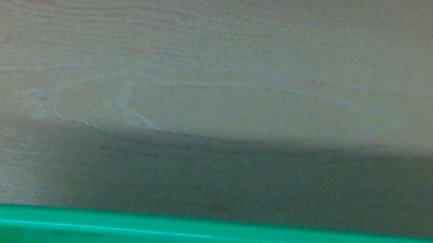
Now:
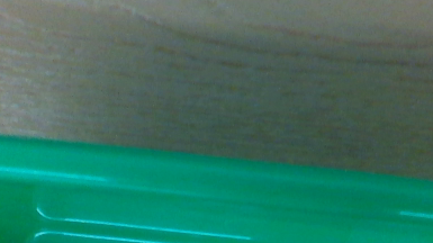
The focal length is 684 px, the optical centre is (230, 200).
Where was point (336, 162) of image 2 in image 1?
[216, 215]
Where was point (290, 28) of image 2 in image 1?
[185, 132]
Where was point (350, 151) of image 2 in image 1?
[224, 207]
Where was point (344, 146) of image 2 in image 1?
[221, 205]
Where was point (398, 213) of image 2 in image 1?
[216, 238]
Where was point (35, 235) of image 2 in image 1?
out of view
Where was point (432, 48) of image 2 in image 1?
[272, 144]
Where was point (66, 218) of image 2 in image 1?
out of view
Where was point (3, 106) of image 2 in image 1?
[3, 185]
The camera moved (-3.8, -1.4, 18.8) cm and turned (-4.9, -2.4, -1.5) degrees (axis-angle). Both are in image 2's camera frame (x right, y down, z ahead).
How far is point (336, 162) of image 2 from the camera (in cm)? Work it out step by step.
Same point in image 1: (216, 215)
Lens distortion: small
Without the rotation = (216, 215) rotated by (4.9, 2.4, 1.5) degrees = (245, 156)
Disparity in x = 245 − 336 = -91 px
Pixels from centre = 245 − 230 = 15 px
Depth = (focal length × move right − pixels from centre × move ahead) / disparity = (684 × (-3.8) − 15 × 18.8) / (-91) = (-2599.2 − 282) / (-91) = -2881.2 / (-91) = 31.7 cm
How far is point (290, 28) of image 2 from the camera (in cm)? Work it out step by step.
Same point in image 1: (185, 132)
Lens distortion: small
Without the rotation = (185, 132) rotated by (4.9, 2.4, 1.5) degrees = (216, 72)
Disparity in x = 216 − 290 = -74 px
Pixels from centre = 216 − 230 = -14 px
Depth = (focal length × move right − pixels from centre × move ahead) / disparity = (684 × (-3.8) − (-14) × 18.8) / (-74) = (-2599.2 − (-263.2)) / (-74) = -2336 / (-74) = 31.6 cm
